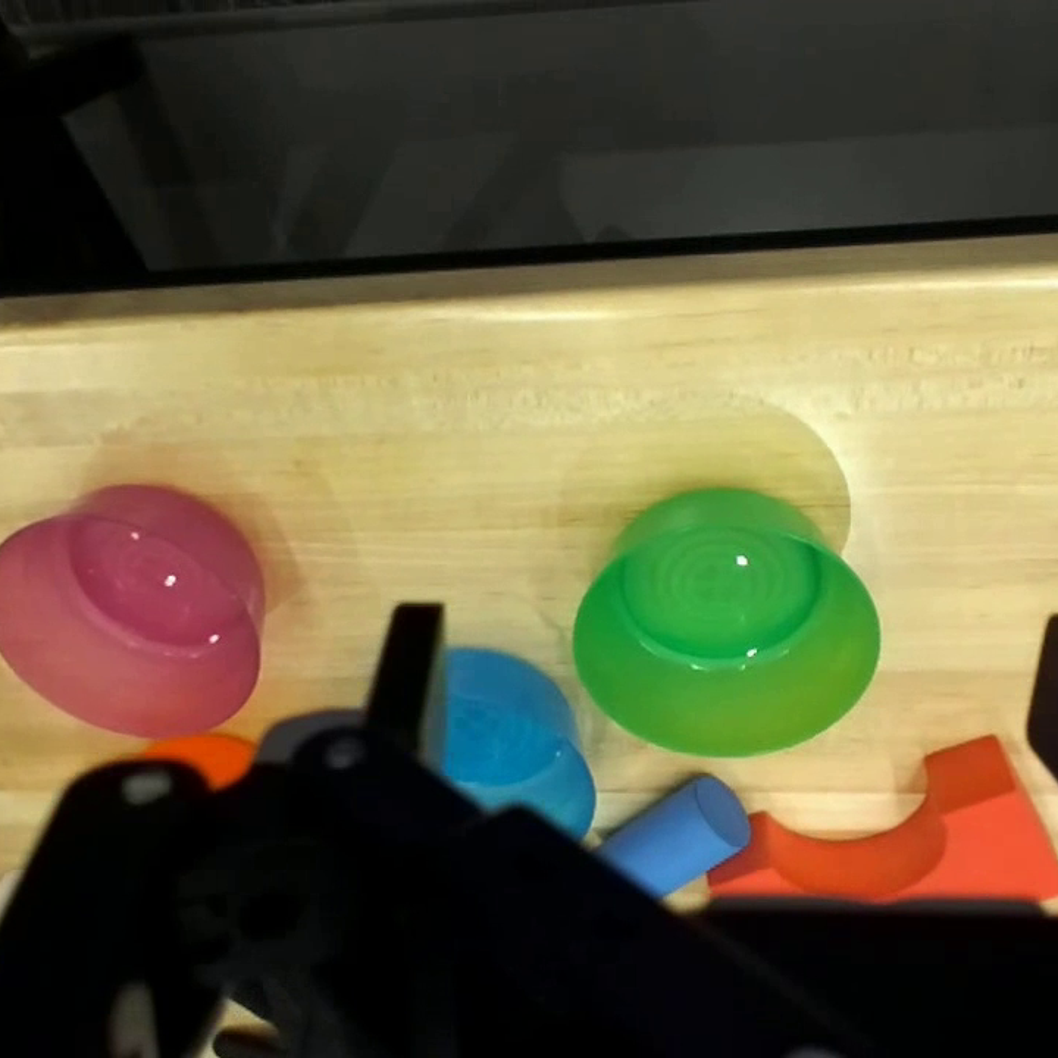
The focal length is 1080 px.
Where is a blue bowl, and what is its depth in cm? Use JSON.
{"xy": [517, 751], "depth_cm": 52.6}
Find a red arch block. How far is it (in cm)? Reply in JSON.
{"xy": [972, 839], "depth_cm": 48.2}
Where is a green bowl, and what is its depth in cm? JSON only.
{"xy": [728, 632], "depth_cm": 47.3}
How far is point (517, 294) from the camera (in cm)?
40.4
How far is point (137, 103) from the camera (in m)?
1.37
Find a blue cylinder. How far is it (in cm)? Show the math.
Position in the image: (676, 835)
Edge pixels: (652, 802), (703, 876)
Apparent span = sqrt((703 - 652)^2 + (876 - 802)^2) = 90 px
Real span: about 4.1 cm
Distance from the camera = focal length * real span / apparent span = 1080 * 4.1 / 90 = 49.2 cm
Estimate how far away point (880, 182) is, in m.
1.34
